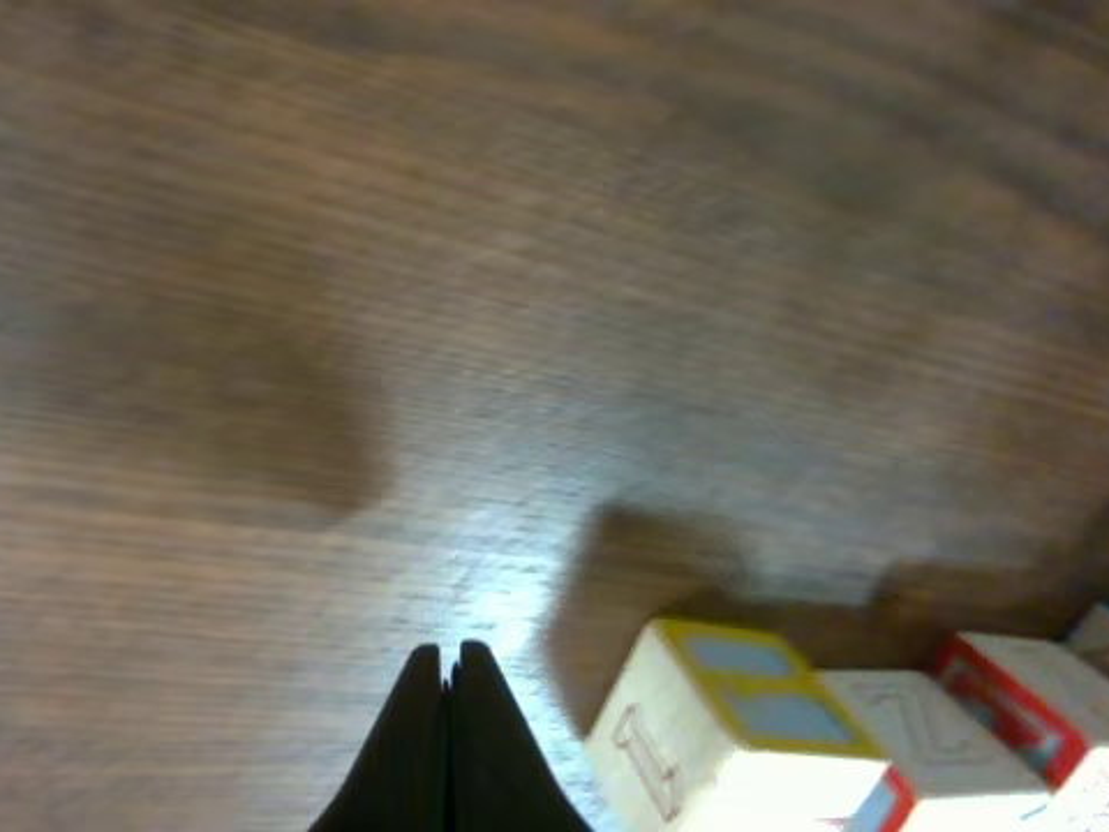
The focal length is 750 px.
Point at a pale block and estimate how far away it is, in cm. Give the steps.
Pixel: (724, 743)
Endpoints: (594, 725), (858, 725)
Span in pixels = 858 - 594 = 264 px
Actual span ≈ 4.2 cm
Distance = focal length * actual span / span in pixels = 750 * 4.2 / 264 = 11.9 cm
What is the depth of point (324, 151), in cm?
8.7
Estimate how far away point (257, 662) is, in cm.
11.3
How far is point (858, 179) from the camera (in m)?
0.105
